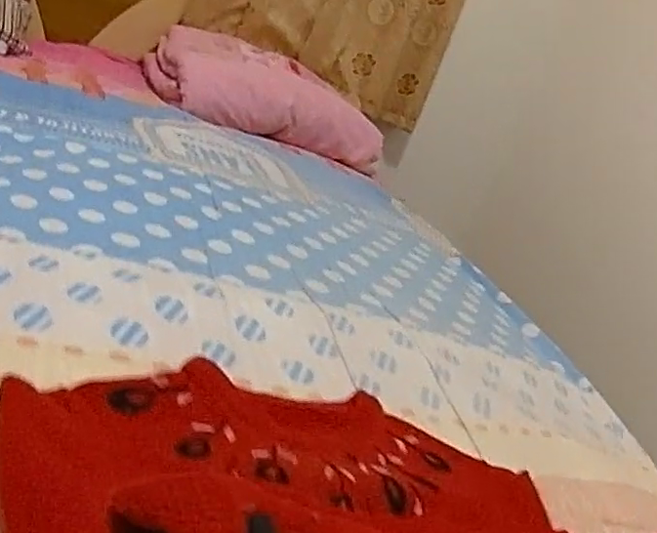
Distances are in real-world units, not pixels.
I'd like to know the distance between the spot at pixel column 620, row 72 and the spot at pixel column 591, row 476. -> Somewhere around 161.0 cm.
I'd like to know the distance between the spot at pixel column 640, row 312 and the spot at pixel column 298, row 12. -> Somewhere around 131.2 cm.
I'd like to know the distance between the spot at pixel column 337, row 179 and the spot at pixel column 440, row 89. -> Somewhere around 99.7 cm.
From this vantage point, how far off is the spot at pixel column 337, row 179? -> It's about 125.5 cm away.
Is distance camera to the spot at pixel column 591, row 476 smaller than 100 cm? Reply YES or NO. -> YES.
